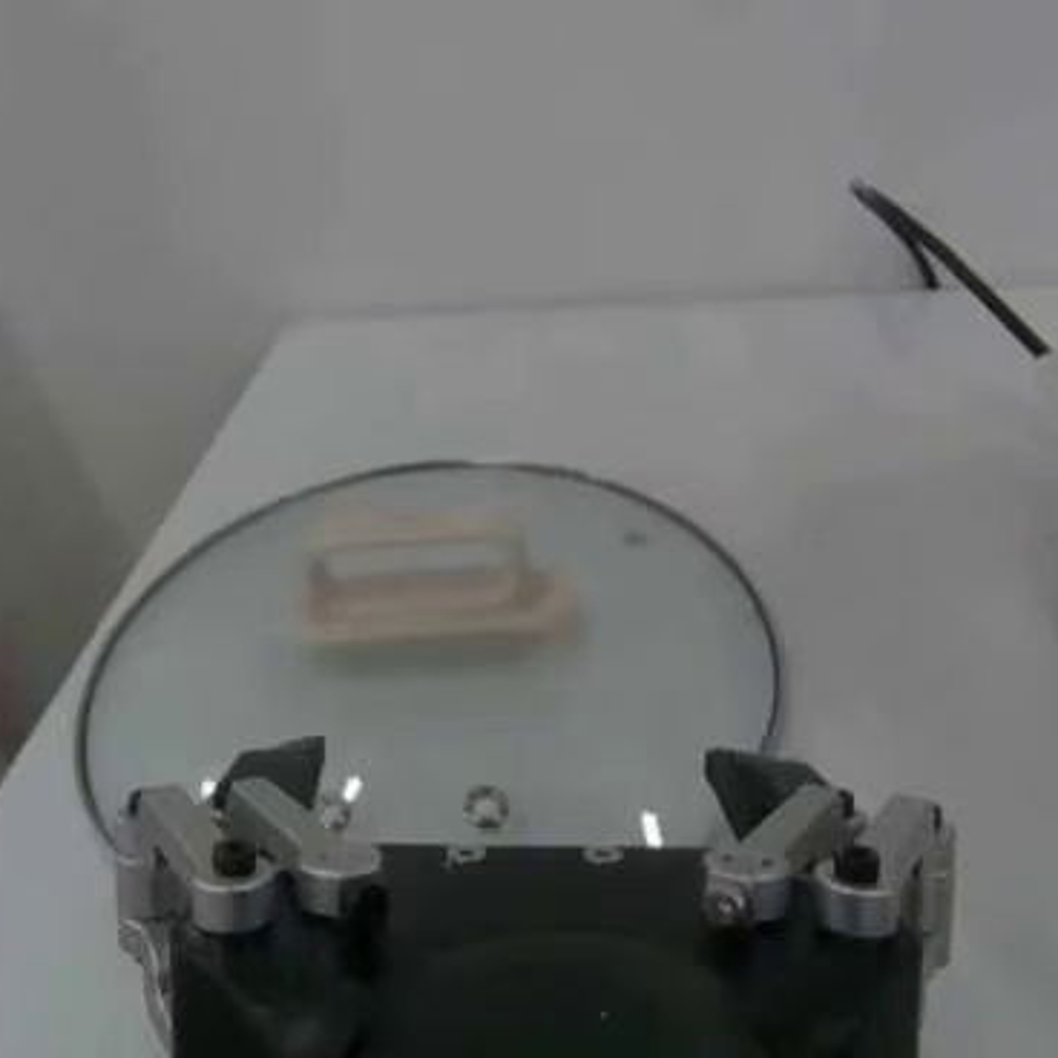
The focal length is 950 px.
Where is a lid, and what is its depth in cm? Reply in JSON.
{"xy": [493, 622], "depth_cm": 35.8}
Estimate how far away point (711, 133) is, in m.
0.589
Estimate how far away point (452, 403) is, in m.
0.562
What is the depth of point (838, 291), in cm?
64.5
